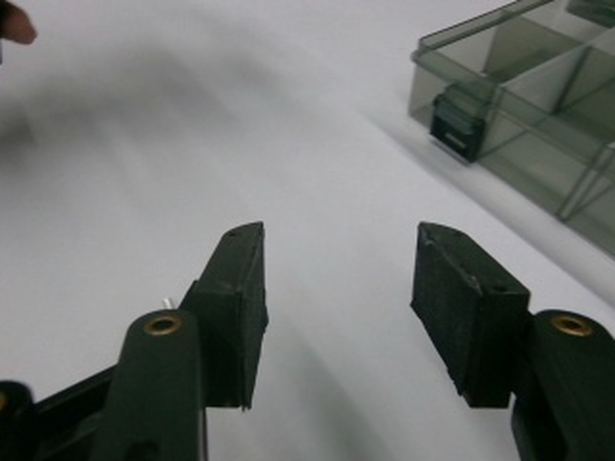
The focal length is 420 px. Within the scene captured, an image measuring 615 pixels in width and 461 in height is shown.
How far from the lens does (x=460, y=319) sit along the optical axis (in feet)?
0.258

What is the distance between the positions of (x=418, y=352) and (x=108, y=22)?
318 mm

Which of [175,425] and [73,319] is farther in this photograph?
[73,319]

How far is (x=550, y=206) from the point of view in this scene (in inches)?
7.11

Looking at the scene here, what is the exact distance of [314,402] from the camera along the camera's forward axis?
0.135 meters

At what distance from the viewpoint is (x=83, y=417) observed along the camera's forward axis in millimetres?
65

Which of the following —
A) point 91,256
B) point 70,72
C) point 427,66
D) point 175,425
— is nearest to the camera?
point 175,425

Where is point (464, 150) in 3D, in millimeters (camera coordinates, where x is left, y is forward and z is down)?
(-74, 196, -38)

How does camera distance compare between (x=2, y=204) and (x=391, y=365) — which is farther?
(x=2, y=204)

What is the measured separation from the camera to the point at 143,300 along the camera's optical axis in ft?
0.524

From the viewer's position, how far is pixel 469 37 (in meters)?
0.218

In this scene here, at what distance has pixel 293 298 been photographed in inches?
6.27

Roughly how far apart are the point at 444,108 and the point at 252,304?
0.150 m

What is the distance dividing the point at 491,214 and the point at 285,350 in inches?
4.27

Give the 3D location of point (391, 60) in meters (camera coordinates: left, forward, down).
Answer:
(-0.053, 0.267, -0.109)

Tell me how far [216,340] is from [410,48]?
262 millimetres

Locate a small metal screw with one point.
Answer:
[168, 304]

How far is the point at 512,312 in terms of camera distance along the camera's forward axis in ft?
0.234
